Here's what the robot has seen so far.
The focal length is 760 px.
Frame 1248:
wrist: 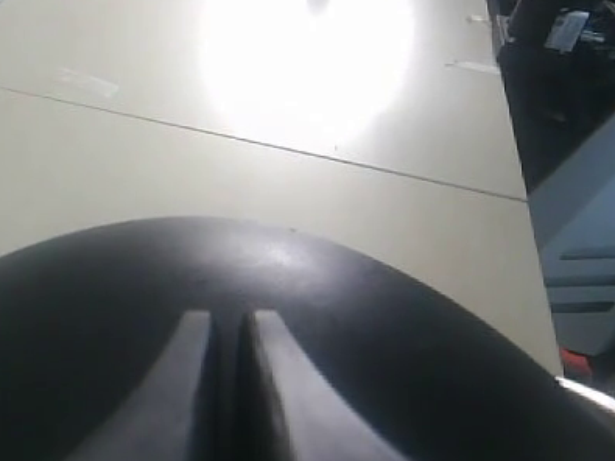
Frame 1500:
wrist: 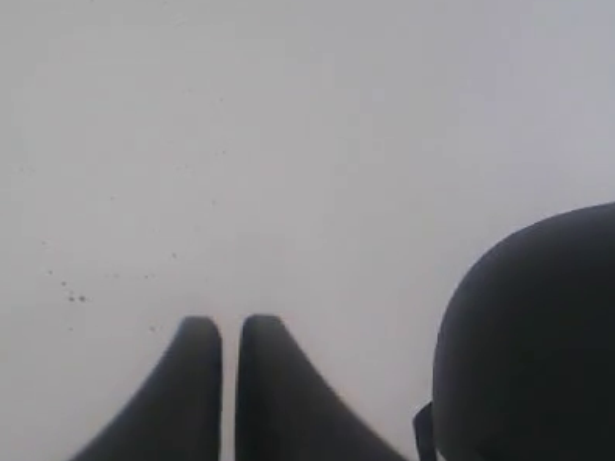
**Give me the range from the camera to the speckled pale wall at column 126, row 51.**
Around 67.8 centimetres.

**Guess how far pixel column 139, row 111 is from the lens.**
About 68.4 centimetres from the camera.

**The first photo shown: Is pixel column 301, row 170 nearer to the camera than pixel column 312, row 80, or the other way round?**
Pixel column 301, row 170 is closest.

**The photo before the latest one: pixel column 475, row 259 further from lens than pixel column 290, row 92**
No.

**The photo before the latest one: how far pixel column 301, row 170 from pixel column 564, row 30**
~46.0 centimetres

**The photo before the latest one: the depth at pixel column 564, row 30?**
103.2 centimetres.

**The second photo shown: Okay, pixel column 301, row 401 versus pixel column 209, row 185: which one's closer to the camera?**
That would be pixel column 301, row 401.

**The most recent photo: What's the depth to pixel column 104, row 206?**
Roughly 67.7 centimetres.

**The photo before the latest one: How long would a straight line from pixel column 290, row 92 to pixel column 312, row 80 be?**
Best guess: 4.2 centimetres.

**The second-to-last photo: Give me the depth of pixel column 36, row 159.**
Roughly 74.0 centimetres.

